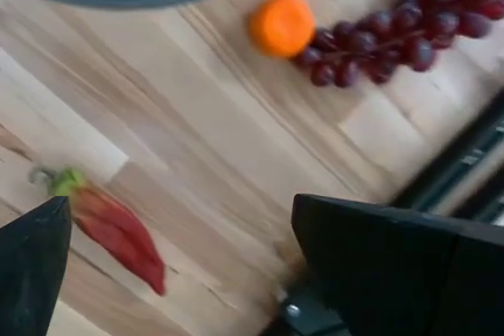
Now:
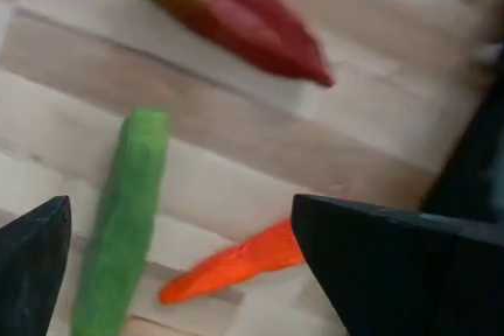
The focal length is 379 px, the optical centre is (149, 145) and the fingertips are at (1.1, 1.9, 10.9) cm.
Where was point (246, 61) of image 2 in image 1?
[113, 257]
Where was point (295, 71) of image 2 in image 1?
[142, 277]
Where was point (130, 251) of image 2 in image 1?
out of view
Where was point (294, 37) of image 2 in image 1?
[144, 258]
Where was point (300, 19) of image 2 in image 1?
[150, 249]
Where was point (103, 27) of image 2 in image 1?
[14, 199]
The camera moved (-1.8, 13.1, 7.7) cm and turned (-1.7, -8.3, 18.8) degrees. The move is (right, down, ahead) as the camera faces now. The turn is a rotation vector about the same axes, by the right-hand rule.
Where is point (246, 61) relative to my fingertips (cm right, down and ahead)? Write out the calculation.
Same point in image 1: (113, 257)
Lens distortion: small
Corrected for the turn = (113, 257) rotated by (1.7, 8.3, -18.8) degrees = (203, 242)
Shift in y = 242 - 61 = 181 px
Pixels from centre = 242 - 145 = 97 px
Depth = (focal length * move down - pixels from centre * move ahead) / shift = (379 * 13.1 - 97 * 7.7) / 181 = (4964.9 - 746.9) / 181 = 4218 / 181 = 23.3 cm
Right of the camera = (x - centre x) * depth / focal length = (246 - 149) * 23.3 / 379 = 6.0 cm
Down from the camera = (y - centre y) * depth / focal length = (61 - 145) * 23.3 / 379 = -5.2 cm
From the fingertips = (right, down, depth) - fingertips = (6.0, -5.2, 23.3) - (1.1, 1.9, 10.9) = (4.9, -7.1, 12.4) cm
Between the fingers? no
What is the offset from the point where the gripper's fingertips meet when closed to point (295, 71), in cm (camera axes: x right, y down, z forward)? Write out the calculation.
Same point in image 1: (142, 277)
Lens distortion: small
Corrected for the turn = (142, 277) rotated by (1.7, 8.3, -18.8) degrees = (238, 253)
Shift in y = 253 - 71 = 182 px
Pixels from centre = 253 - 145 = 108 px
Depth = (focal length * move down - pixels from centre * move ahead) / shift = (379 * 13.1 - 108 * 7.7) / 182 = (4964.9 - 831.6) / 182 = 4133.3 / 182 = 22.7 cm
Right of the camera = (x - centre x) * depth / focal length = (295 - 149) * 22.7 / 379 = 8.7 cm
Down from the camera = (y - centre y) * depth / focal length = (71 - 145) * 22.7 / 379 = -4.4 cm
From the fingertips = (right, down, depth) - fingertips = (8.7, -4.4, 22.7) - (1.1, 1.9, 10.9) = (7.6, -6.3, 11.8) cm
Between the fingers? no
